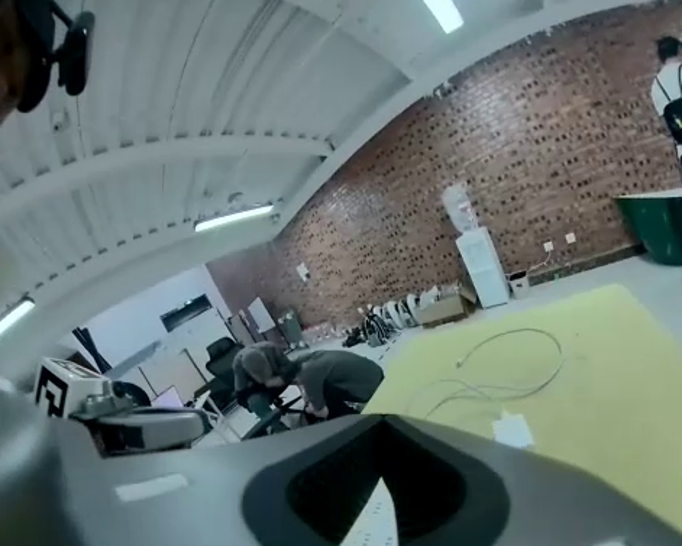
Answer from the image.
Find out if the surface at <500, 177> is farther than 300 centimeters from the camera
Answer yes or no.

no

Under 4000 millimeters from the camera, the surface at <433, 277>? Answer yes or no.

yes

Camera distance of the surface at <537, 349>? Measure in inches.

11.3 inches

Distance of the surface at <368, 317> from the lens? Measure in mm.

2813 millimeters

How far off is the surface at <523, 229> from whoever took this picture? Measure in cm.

179.2 centimeters

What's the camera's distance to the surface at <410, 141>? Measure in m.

2.322 meters

